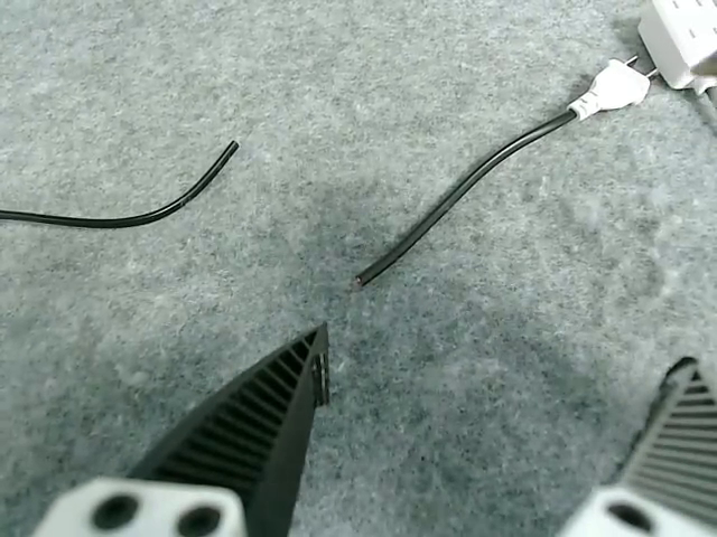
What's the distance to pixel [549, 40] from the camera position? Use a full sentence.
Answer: The estimated depth of pixel [549, 40] from the camera is 27 centimeters.
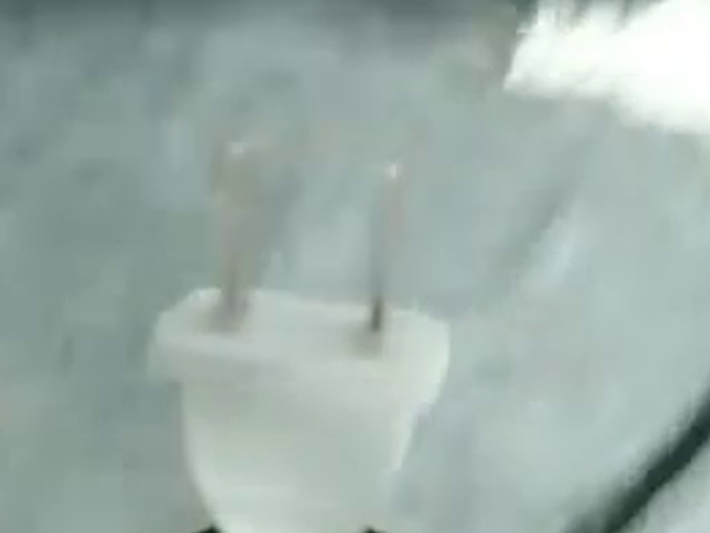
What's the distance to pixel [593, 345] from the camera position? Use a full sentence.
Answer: The estimated depth of pixel [593, 345] from the camera is 21 centimeters.
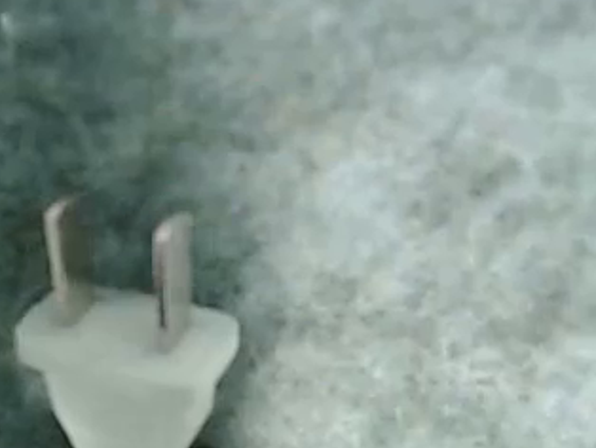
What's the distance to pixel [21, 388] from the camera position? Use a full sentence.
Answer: The estimated depth of pixel [21, 388] from the camera is 10 centimeters.
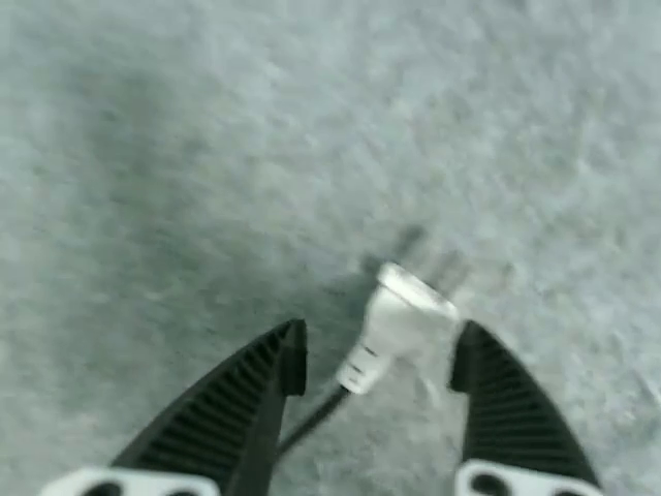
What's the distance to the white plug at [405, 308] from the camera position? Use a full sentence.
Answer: The estimated depth of the white plug at [405, 308] from the camera is 14 centimeters.
